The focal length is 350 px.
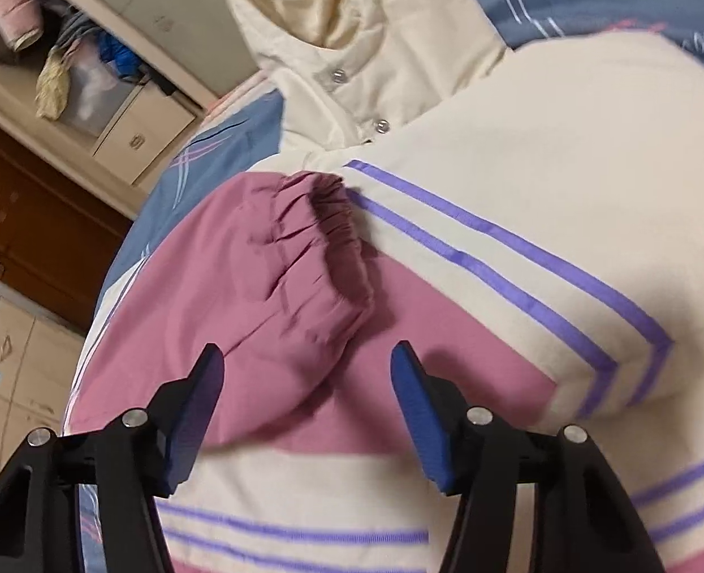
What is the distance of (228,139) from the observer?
0.499 metres

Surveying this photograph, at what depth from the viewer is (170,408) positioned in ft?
0.257

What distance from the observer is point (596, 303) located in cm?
10.9

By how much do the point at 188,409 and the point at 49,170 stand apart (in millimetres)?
2274

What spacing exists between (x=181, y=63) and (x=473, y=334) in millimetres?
945

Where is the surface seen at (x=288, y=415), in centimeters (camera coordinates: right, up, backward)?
(-3.3, -7.1, -18.0)

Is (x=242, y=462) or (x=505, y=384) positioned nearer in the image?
(x=505, y=384)

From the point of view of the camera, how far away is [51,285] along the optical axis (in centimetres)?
129.4

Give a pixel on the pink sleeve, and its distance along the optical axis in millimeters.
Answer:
(280, 265), 165 millimeters

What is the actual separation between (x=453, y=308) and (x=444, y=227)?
4.3cm

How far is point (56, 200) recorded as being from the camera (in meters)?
1.418

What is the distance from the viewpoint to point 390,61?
8.52 inches

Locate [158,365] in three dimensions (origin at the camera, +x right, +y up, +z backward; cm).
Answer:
(-12.1, -5.3, -19.3)

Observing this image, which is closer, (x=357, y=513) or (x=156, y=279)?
(x=357, y=513)

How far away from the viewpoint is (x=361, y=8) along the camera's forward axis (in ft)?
0.685

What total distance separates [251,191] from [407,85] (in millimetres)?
140

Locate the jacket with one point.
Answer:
[510,254]

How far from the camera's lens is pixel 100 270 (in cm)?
161.5

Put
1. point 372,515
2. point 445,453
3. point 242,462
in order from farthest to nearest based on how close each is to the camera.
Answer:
point 242,462 > point 372,515 > point 445,453
